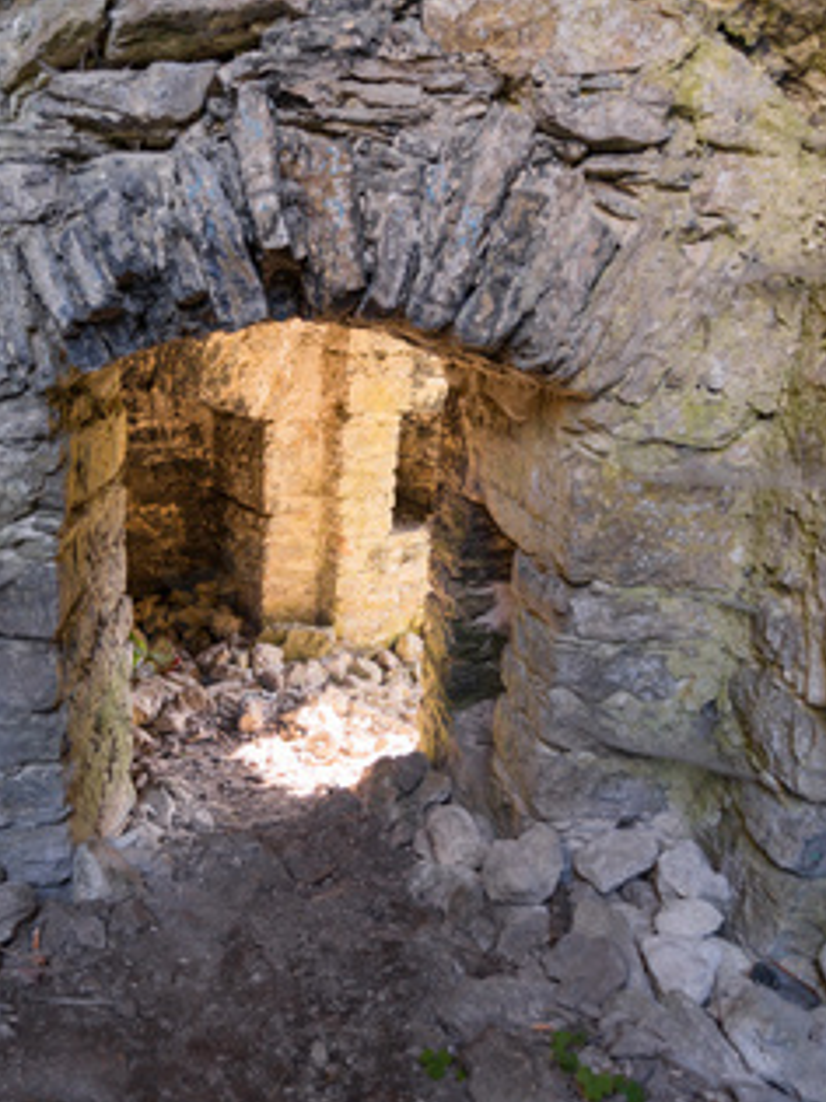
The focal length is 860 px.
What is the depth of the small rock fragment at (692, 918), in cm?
239.1
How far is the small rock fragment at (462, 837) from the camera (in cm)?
305.5
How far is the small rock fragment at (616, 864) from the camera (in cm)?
256.8
